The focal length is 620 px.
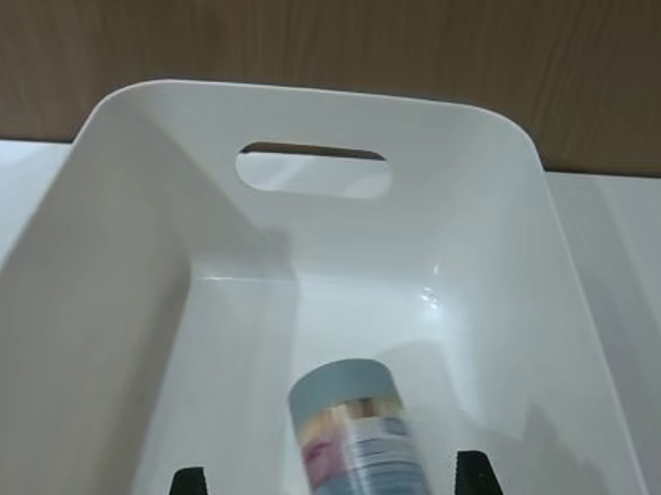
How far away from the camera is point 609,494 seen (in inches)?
7.25

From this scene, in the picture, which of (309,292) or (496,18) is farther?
(496,18)

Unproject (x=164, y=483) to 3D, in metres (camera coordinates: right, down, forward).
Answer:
(-0.076, 0.108, 0.275)

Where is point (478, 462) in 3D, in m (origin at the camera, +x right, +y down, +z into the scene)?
(0.037, 0.054, 0.154)

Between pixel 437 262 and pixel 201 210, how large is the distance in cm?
13.5

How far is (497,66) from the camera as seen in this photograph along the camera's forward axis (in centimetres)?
42.2

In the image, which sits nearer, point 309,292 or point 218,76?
point 309,292

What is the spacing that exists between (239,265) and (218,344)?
0.175ft

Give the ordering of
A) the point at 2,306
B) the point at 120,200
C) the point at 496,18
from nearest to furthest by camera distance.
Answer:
the point at 2,306 → the point at 120,200 → the point at 496,18

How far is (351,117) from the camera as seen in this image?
307 mm

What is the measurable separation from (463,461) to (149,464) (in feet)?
0.588

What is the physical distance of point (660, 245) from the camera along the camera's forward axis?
42.6 centimetres

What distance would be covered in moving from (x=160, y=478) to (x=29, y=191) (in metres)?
0.241

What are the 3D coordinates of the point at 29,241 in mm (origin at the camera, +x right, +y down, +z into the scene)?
(-108, -2, 220)

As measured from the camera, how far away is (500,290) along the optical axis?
30.0 centimetres

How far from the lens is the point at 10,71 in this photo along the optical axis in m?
0.424

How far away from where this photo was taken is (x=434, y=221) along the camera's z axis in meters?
0.340

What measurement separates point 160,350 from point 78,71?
0.215 m

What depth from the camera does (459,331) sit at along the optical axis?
342mm

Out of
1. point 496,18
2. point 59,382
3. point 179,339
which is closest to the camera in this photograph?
point 59,382

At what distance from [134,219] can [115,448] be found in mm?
111

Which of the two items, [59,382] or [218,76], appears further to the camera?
[218,76]

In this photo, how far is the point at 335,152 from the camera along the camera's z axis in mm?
468
